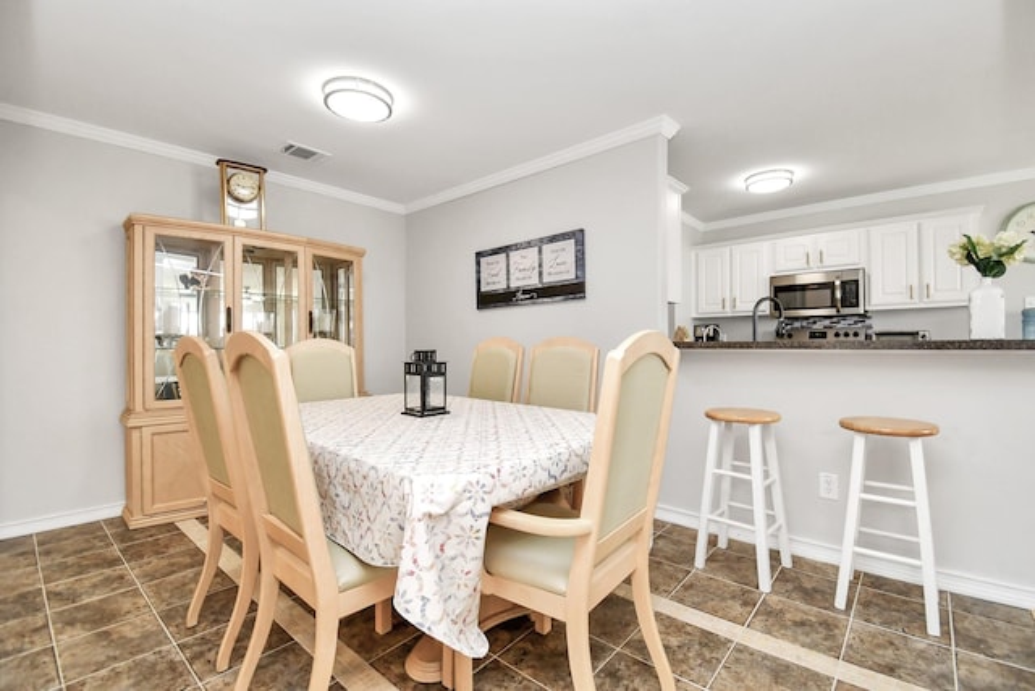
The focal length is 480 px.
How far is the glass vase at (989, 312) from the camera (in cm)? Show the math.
Edges: (987, 277), (986, 340)
True size: about 26.3 cm
Size in the image = sqrt((987 - 986)^2 + (340 - 277)^2) = 63 px
Depth = focal length * true size / size in the image = 480 * 26.3 / 63 = 200.4 cm
